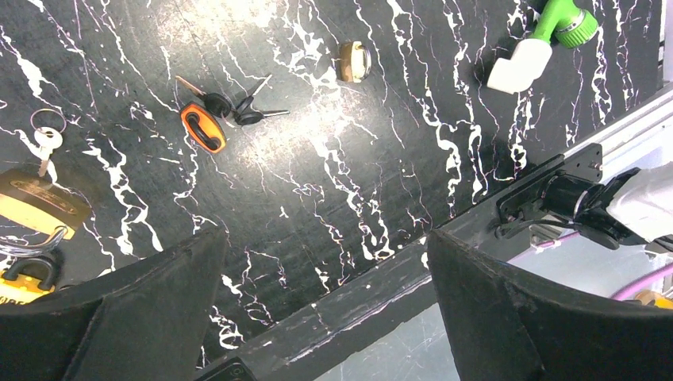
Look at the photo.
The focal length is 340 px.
How wide should I open the fingers to get around the small brass lock? Tell me briefly. -> About 0.030 m.
Depth reading at the small brass lock? Tell me briefly. -> That's 0.321 m.
Checking: how far is the small brass lock seen at (353, 62) from the key seen at (48, 140)? Tell me briefly. -> 0.272 m or so.
